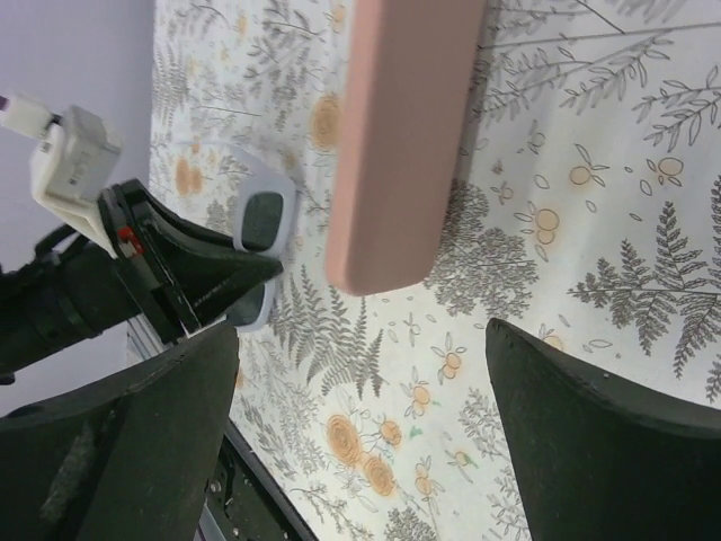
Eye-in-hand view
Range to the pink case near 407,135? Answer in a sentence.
Looking through the camera, the pink case near 407,135 is about 18.7 cm away.
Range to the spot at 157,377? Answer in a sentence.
Looking through the camera, the spot at 157,377 is about 9.3 cm away.
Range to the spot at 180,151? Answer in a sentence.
Looking through the camera, the spot at 180,151 is about 51.8 cm away.
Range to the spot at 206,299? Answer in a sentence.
Looking through the camera, the spot at 206,299 is about 31.9 cm away.
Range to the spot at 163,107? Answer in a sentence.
Looking through the camera, the spot at 163,107 is about 54.4 cm away.
